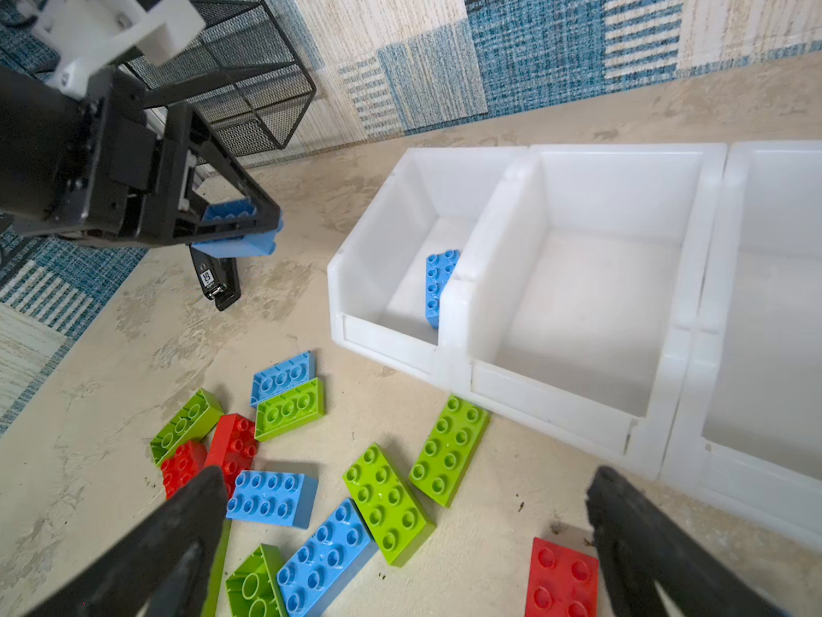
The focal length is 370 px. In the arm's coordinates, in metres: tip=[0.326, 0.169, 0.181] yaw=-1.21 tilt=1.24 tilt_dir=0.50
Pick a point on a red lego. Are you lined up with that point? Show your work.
Red lego: at (565, 572)
Going straight down, the gripper lands at: (518, 576)
Error right in the image ≈ 0.026 m
Error up in the image ≈ -0.001 m
Image right, in the arm's axes = (cos(yaw), sin(yaw)) = (cos(-1.21), sin(-1.21)) = (0.353, -0.936)
Image up, in the arm's axes = (-sin(yaw), cos(yaw)) = (0.936, 0.353)
Move = error right * image right + error up * image up = 0.026 * (0.353, -0.936) + (-0.001) * (0.936, 0.353) = (0.008, -0.025) m
New position = tip + move = (0.326, 0.169) + (0.008, -0.025) = (0.334, 0.144) m
Length of the move = sqrt(0.008^2 + (-0.025)^2) = 0.026 m
Lined up (within 0.02 m)? 0.026 >= 0.02, so no
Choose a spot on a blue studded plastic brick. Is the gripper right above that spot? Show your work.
Blue studded plastic brick: at (313, 577)
Going straight down, the gripper lands at: (518, 576)
Error right in the image ≈ -0.123 m
Error up in the image ≈ 0.005 m
Image right, in the arm's axes = (cos(yaw), sin(yaw)) = (cos(-1.21), sin(-1.21)) = (0.353, -0.936)
Image up, in the arm's axes = (-sin(yaw), cos(yaw)) = (0.936, 0.353)
Move = error right * image right + error up * image up = -0.123 * (0.353, -0.936) + 0.005 * (0.936, 0.353) = (-0.039, 0.117) m
New position = tip + move = (0.326, 0.169) + (-0.039, 0.117) = (0.287, 0.286) m
Length of the move = sqrt((-0.039)^2 + 0.117^2) = 0.123 m
Lined up (within 0.02 m)? 0.123 >= 0.02, so no
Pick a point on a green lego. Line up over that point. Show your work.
Green lego: at (394, 515)
Going straight down, the gripper lands at: (518, 576)
Error right in the image ≈ -0.068 m
Error up in the image ≈ 0.031 m
Image right, in the arm's axes = (cos(yaw), sin(yaw)) = (cos(-1.21), sin(-1.21)) = (0.353, -0.936)
Image up, in the arm's axes = (-sin(yaw), cos(yaw)) = (0.936, 0.353)
Move = error right * image right + error up * image up = -0.068 * (0.353, -0.936) + 0.031 * (0.936, 0.353) = (0.005, 0.075) m
New position = tip + move = (0.326, 0.169) + (0.005, 0.075) = (0.331, 0.244) m
Length of the move = sqrt(0.005^2 + 0.075^2) = 0.075 m
Lined up before moving (within 0.02 m)? 0.075 >= 0.02, so no
